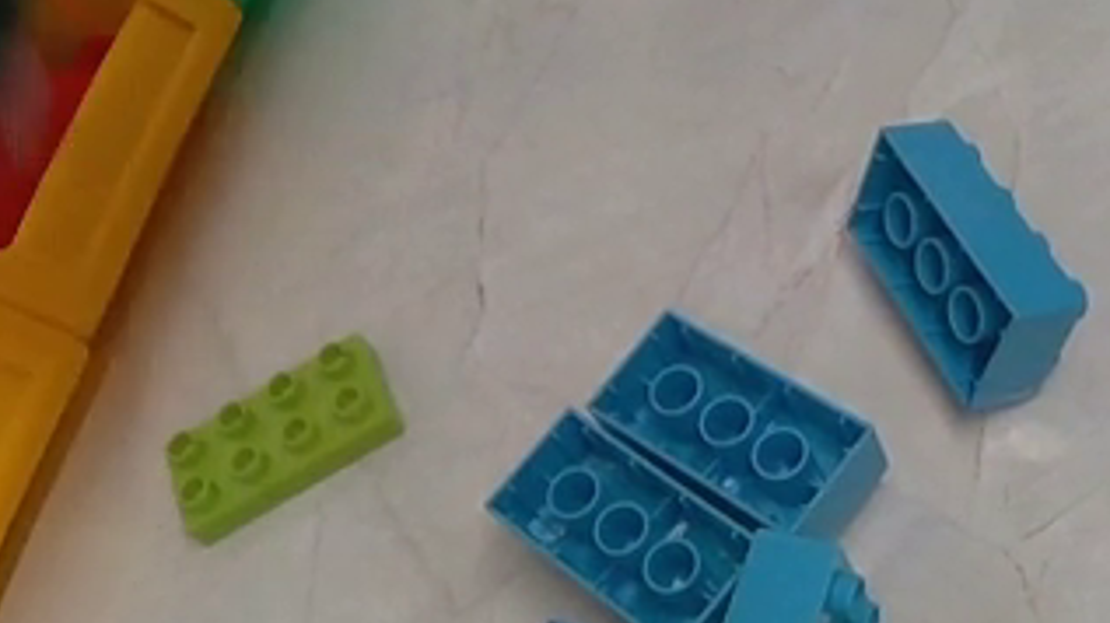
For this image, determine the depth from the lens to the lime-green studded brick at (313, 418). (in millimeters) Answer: Around 367 mm.
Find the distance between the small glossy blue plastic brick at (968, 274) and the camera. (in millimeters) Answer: I'd say 311 mm.
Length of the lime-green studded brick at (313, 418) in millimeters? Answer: I'd put the lime-green studded brick at (313, 418) at 64 mm.
